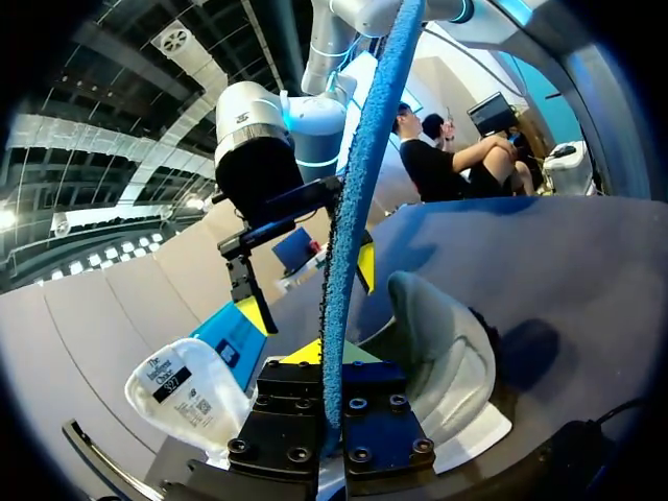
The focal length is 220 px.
[request] Depth estimate for the point at (164, 366), please. In mm, please.
[reply] 103 mm
[request] which one closer to camera, the point at (478, 162) or the point at (197, 310)?
[reply] The point at (478, 162)
[request] How far does the camera sit from the point at (173, 314)? In mm, please.
[reply] 1828 mm
[request] How much distance separates the camera from the point at (154, 355)? In mm, please.
[reply] 101 mm
[request] Which sits closer to the camera, the point at (360, 84) or the point at (471, 197), in this frame?
[reply] The point at (471, 197)
